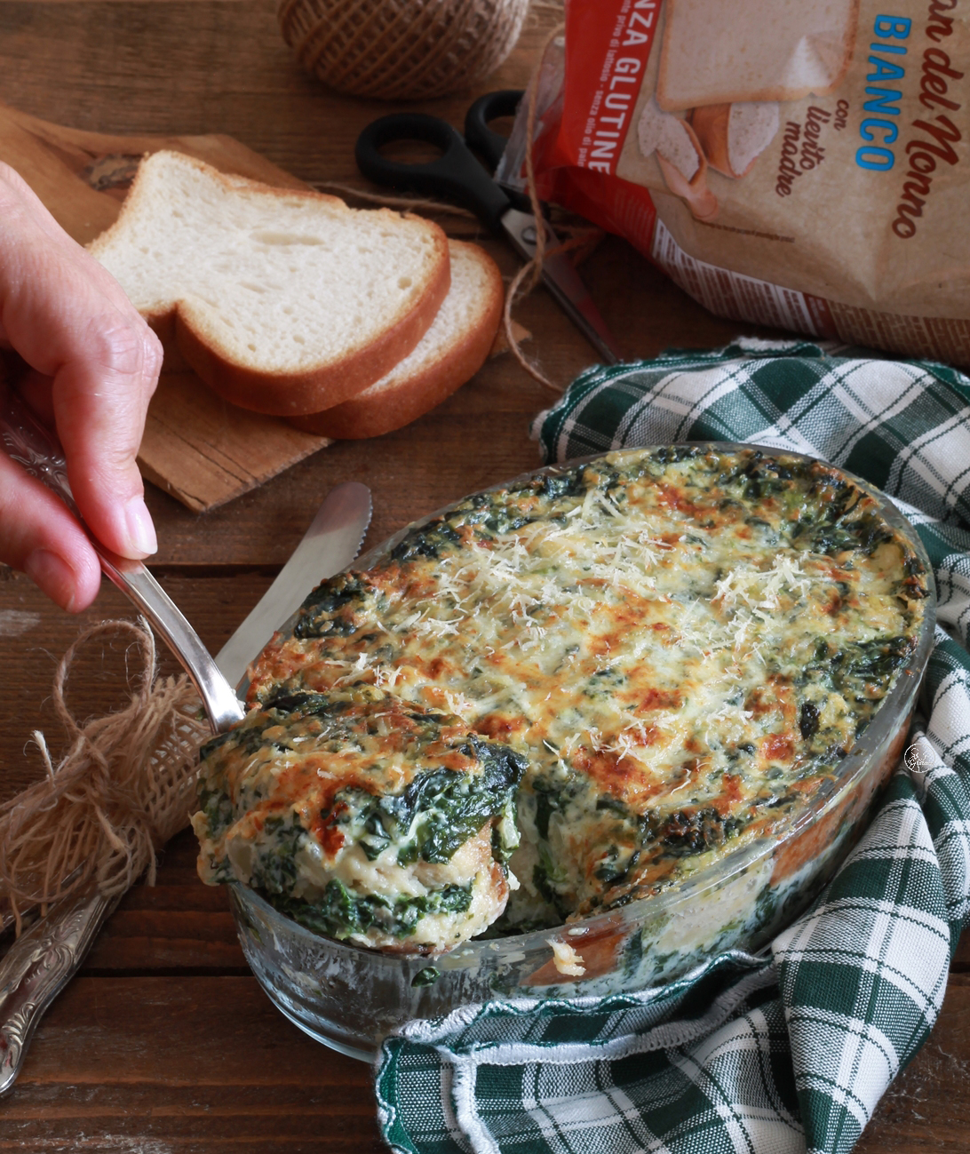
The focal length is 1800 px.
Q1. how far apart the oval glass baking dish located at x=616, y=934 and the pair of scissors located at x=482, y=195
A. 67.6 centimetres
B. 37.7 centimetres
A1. B

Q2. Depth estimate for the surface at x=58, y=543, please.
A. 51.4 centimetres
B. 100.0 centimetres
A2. A

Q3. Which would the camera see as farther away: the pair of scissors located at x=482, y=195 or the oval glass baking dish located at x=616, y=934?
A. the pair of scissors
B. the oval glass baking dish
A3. A

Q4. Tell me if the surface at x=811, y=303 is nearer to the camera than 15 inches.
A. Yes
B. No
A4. B

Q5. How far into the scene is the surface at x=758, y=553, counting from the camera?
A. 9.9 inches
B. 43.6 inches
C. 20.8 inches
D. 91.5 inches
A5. C

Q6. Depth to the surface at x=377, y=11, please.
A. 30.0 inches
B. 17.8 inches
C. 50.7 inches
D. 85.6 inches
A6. A

